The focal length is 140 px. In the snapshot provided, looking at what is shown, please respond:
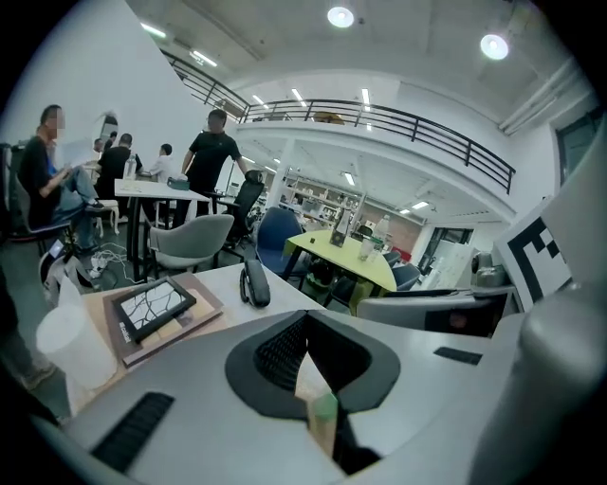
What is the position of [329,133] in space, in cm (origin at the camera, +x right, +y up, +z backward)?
(53.3, 235.0, -264.5)

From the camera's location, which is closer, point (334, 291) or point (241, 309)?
point (241, 309)

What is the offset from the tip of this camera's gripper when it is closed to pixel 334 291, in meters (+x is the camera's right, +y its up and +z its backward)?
(0.212, -0.322, -0.916)

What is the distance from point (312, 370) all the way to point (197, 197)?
126.4 centimetres

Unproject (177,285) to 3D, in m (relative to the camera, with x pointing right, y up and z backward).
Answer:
(-0.292, -0.102, -0.258)

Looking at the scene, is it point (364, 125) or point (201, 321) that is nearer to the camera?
point (201, 321)

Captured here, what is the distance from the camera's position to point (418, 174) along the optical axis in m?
2.385

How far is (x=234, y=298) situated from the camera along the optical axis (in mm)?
352

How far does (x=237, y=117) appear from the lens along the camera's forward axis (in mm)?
3469

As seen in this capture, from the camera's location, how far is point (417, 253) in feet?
15.350

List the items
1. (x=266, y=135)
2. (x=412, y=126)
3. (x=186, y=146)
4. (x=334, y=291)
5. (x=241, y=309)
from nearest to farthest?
(x=241, y=309) < (x=334, y=291) < (x=186, y=146) < (x=412, y=126) < (x=266, y=135)

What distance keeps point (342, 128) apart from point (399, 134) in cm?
125.0

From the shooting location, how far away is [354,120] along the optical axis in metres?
2.643

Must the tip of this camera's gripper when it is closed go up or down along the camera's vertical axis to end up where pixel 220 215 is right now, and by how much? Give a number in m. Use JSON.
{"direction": "up", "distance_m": 0.175}

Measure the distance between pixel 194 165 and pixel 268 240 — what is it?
1225 millimetres

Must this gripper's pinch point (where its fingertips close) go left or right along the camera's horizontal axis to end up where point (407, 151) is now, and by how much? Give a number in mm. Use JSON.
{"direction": "right", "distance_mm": 1944}

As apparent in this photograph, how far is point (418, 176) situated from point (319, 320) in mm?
3766

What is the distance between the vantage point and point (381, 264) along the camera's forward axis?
931 mm

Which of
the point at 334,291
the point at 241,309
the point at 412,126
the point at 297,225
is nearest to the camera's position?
the point at 241,309

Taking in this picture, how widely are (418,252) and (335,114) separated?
540.6cm

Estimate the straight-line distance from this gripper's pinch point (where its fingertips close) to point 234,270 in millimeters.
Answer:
439

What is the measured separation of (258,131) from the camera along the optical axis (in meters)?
3.346

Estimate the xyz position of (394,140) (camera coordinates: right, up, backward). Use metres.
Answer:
(1.700, 1.928, -2.138)

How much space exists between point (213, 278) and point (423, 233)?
20.627ft

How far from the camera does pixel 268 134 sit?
3236 millimetres

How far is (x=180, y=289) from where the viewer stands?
0.254 meters

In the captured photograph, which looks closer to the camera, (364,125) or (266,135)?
(364,125)
